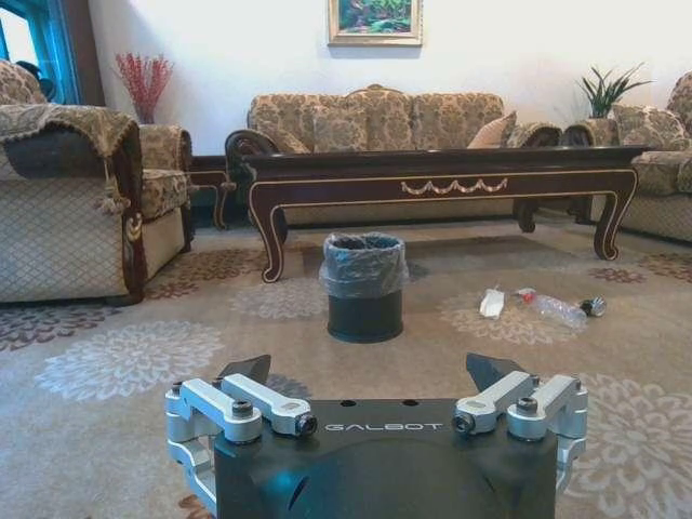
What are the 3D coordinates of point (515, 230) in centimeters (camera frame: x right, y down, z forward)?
(105.4, -21.8, 268.9)

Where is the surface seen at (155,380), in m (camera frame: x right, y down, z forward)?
(-0.465, 0.276, 1.019)

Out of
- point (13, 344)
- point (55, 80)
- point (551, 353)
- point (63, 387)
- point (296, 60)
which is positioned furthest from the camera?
point (296, 60)

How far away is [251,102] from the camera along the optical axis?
10.903 ft

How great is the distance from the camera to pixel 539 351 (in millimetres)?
1108

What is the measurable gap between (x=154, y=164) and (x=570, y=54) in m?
3.620

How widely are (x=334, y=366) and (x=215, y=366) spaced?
0.304 m

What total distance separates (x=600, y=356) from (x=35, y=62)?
3.842 metres

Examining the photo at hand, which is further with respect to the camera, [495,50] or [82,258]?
[495,50]

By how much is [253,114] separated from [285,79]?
49.1cm

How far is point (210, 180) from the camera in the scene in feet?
9.337

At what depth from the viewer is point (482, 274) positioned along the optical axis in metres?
1.793

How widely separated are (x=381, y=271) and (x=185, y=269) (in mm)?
1207

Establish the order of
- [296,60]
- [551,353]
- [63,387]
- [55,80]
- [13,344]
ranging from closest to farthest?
1. [63,387]
2. [551,353]
3. [13,344]
4. [55,80]
5. [296,60]

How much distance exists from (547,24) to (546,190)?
2.729 m

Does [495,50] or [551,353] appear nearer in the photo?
[551,353]

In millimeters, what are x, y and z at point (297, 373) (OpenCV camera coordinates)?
(-123, 263, 1036)

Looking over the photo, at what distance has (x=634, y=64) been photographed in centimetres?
383.3

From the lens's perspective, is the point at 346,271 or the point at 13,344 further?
the point at 13,344

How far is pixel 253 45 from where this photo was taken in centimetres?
341.1

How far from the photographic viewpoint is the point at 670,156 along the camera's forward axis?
7.040ft

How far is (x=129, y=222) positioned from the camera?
148.9cm

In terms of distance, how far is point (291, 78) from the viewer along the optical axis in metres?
3.512
